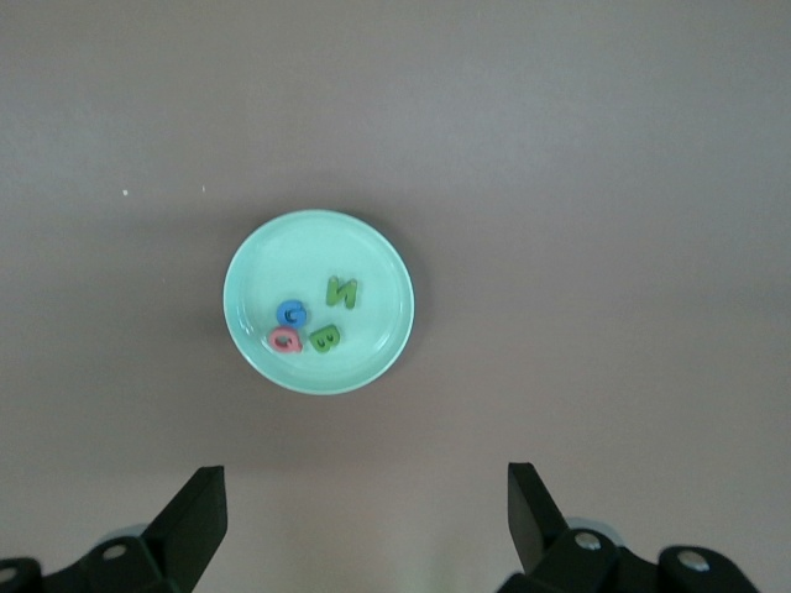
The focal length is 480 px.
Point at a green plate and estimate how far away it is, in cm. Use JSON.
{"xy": [289, 260], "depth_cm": 50.3}
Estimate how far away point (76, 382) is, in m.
0.546
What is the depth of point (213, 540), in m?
0.137
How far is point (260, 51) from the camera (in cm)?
45.6
